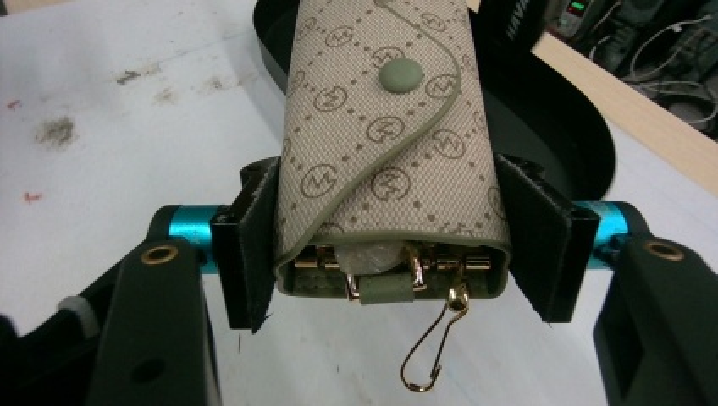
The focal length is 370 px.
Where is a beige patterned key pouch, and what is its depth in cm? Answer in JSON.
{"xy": [392, 227], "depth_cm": 8.7}
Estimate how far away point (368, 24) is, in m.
0.124
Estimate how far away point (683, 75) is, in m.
1.130
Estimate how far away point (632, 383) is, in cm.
6.5
